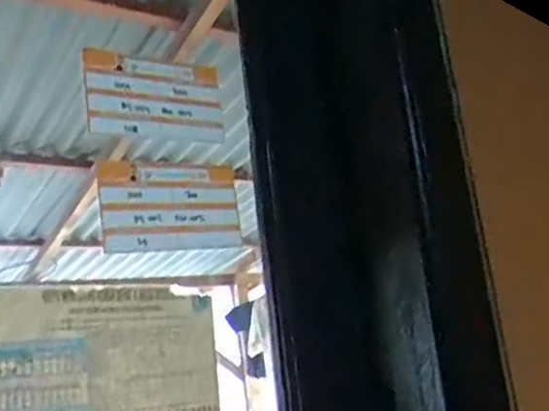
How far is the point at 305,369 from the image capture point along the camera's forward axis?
0.489 meters

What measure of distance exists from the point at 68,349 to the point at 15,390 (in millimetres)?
34

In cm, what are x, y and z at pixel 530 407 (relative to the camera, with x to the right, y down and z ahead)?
(17.4, 13.8, 44.0)

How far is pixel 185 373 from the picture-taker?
0.409 metres

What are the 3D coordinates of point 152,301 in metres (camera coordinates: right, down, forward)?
(-0.077, 0.060, 0.408)

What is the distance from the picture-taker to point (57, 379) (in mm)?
364

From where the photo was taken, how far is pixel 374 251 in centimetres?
43.8

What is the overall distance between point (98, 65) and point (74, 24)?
4.243 ft

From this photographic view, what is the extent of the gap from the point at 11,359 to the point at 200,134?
0.194m

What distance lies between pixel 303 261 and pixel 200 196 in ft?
0.323

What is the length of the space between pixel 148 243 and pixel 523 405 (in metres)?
0.276

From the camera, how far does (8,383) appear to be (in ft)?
1.149

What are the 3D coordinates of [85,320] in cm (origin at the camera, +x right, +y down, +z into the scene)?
(-11.1, 6.8, 38.2)

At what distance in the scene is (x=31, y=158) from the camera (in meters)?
2.094

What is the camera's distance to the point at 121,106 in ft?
1.429

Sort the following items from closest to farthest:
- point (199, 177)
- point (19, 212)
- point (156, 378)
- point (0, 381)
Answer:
point (0, 381) → point (156, 378) → point (199, 177) → point (19, 212)

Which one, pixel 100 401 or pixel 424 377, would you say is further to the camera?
pixel 424 377

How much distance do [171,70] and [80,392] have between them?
0.229 metres

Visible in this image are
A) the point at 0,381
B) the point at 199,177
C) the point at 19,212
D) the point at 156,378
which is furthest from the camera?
the point at 19,212

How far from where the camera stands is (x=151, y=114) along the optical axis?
1.468 ft

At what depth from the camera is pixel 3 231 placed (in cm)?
273.2

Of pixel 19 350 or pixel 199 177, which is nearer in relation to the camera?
pixel 19 350

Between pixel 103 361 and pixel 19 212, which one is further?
pixel 19 212
